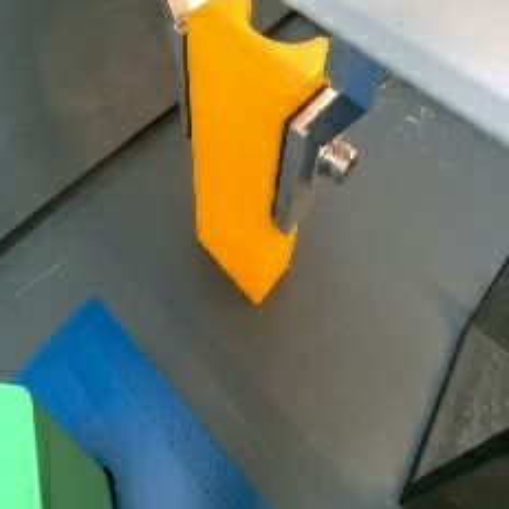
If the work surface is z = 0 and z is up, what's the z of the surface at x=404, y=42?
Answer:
The surface at x=404, y=42 is 12.7cm above the work surface.
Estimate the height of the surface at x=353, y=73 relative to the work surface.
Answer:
Measured up from the work surface, the surface at x=353, y=73 is at 10.8cm.
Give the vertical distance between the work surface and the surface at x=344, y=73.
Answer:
The surface at x=344, y=73 is 10.7cm above the work surface.
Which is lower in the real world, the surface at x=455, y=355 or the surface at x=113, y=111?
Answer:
Of the surface at x=455, y=355 and the surface at x=113, y=111, the surface at x=455, y=355 is lower.
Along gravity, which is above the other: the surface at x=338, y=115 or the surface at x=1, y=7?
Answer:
Of the surface at x=338, y=115 and the surface at x=1, y=7, the surface at x=338, y=115 is higher.
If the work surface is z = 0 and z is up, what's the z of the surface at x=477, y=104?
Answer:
Measured up from the work surface, the surface at x=477, y=104 is at 12.5cm.
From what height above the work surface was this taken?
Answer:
The camera is 16.1cm above the work surface.
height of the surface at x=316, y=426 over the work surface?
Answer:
Relative to the work surface, the height of the surface at x=316, y=426 is 0.0cm.
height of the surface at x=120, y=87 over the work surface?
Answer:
Relative to the work surface, the height of the surface at x=120, y=87 is 2.7cm.
